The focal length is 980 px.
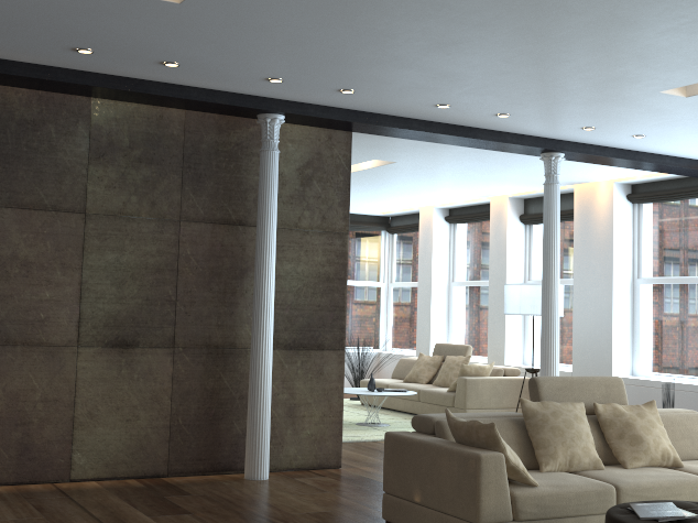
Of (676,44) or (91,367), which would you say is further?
(91,367)

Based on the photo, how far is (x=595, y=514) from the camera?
573 cm

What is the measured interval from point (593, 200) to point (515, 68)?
5918mm

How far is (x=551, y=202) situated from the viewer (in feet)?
30.3

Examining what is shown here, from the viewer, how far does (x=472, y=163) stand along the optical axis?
10.7 meters

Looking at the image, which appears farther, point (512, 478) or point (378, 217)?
point (378, 217)

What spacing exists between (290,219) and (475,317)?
703cm

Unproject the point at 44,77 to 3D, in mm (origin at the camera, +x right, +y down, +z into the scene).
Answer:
(-2155, -1302, 6832)

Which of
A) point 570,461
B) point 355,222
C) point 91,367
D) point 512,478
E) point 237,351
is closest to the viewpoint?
point 512,478

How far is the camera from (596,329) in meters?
12.0

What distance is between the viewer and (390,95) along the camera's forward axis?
7463 millimetres

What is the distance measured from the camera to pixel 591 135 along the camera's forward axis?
8.89 meters

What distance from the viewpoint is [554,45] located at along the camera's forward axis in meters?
5.96

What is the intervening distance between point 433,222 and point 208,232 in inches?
306

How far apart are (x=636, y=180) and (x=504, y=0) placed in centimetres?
695

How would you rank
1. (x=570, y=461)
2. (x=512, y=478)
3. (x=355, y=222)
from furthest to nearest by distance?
1. (x=355, y=222)
2. (x=570, y=461)
3. (x=512, y=478)

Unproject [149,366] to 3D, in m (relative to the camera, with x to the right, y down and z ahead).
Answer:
(-1.55, 0.81, 7.59)

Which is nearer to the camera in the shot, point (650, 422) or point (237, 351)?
point (650, 422)

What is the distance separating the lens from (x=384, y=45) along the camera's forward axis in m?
6.07

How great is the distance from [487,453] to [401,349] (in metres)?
11.0

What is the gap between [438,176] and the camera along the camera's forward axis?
11820 mm

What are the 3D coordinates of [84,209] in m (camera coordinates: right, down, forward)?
(-2.01, -0.39, 7.37)

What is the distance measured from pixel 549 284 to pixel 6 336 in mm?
4865
